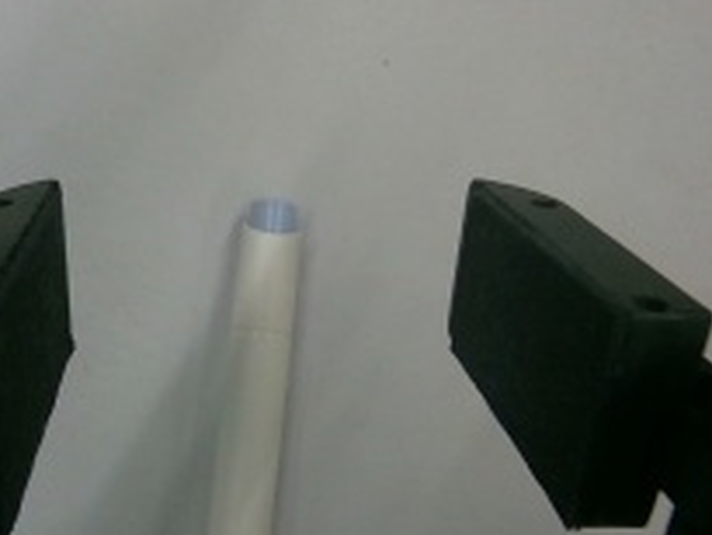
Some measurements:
how about the spot at [637, 429], is it farther than 8 inches from the camera
(Y/N)
=> N
how about the spot at [140, 185], is it farther than 3 inches from the camera
(Y/N)
=> Y
how about the spot at [411, 383], is it farther than 3 inches from the camera
(Y/N)
=> Y
how about the spot at [349, 435], is it farther than 3 inches from the camera
(Y/N)
=> Y
how about the spot at [178, 470], is it farther than 3 inches from the camera
(Y/N)
=> Y
how about the spot at [345, 67], is it farther than 4.3 inches from the camera
(Y/N)
=> Y
At what distance from the camera does the spot at [647, 345] appear? Write numbers in words.
=> three inches
